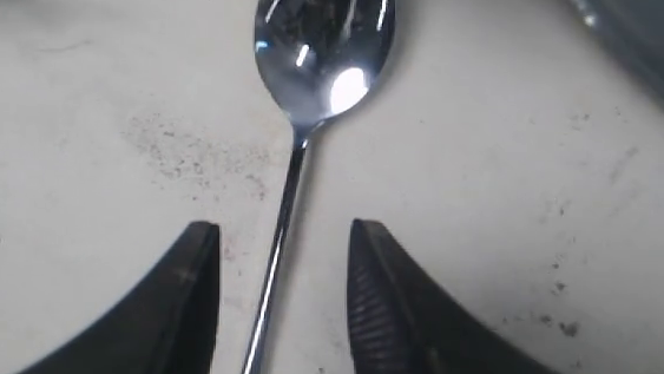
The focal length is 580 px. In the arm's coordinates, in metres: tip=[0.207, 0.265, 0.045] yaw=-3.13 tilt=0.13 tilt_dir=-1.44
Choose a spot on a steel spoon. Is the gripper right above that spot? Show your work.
Steel spoon: pixel (326, 44)
Going straight down, the gripper lands at: (286, 177)
Offset right in the picture ~ 0.010 m
Offset up in the picture ~ 0.041 m
Picture right, in the arm's axes = (cos(yaw), sin(yaw)) = (cos(-3.13), sin(-3.13)) = (-1.000, -0.012)
Picture up, in the arm's axes = (-sin(yaw), cos(yaw)) = (0.012, -1.000)
Move = offset right * picture right + offset up * picture up = 0.010 * (-1.000, -0.012) + 0.041 * (0.012, -1.000) = (-0.010, -0.041) m
Target = tip + move = (0.207, 0.265) + (-0.010, -0.041) = (0.197, 0.224) m
Distance to move = sqrt((-0.010)**2 + (-0.041)**2) = 0.042 m
Lined up (within 0.02 m)? 0.042 >= 0.02, so no
